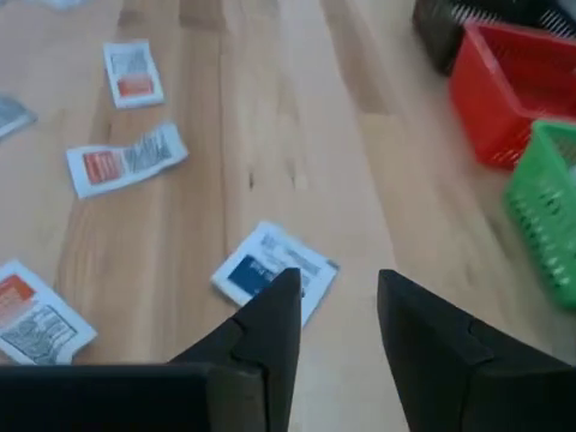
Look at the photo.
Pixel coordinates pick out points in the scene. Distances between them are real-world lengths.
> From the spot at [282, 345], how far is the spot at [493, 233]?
22.6 centimeters.
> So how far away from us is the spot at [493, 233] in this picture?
25.1 centimeters.
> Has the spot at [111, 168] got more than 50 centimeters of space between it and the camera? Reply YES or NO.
NO.
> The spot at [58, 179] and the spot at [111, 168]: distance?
2.6 centimeters.
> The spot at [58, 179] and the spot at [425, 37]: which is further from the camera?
The spot at [425, 37].
